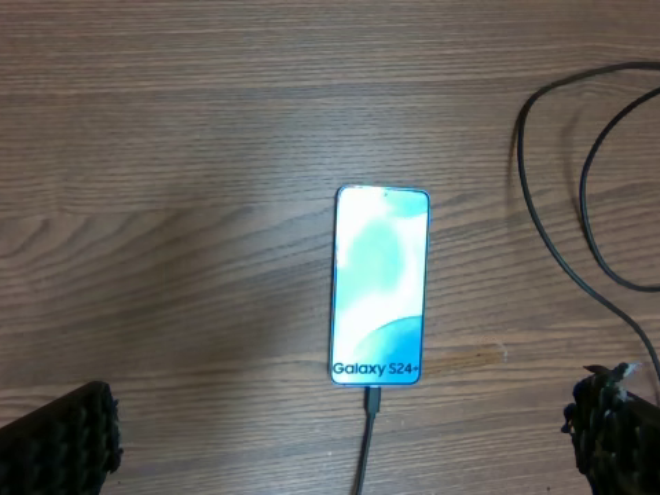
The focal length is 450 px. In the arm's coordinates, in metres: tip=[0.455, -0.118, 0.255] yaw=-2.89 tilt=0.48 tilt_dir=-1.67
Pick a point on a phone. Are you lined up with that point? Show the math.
Phone: pixel (381, 219)
Spot straight below the gripper: (272, 288)
Error right in the image ≈ 0.084 m
Error up in the image ≈ 0.055 m
Image right, in the arm's axes = (cos(yaw), sin(yaw)) = (cos(-2.89), sin(-2.89)) = (-0.969, -0.249)
Image up, in the arm's axes = (-sin(yaw), cos(yaw)) = (0.249, -0.969)
Move = error right × image right + error up × image up = 0.084 × (-0.969, -0.249) + 0.055 × (0.249, -0.969) = (-0.068, -0.074) m
Target = tip + move = (0.455, -0.118) + (-0.068, -0.074) = (0.387, -0.192) m
Length of the move = √((-0.068)² + (-0.074)²) = 0.100 m
Lined up (within 0.02 m)? 0.100 ≥ 0.02, so no
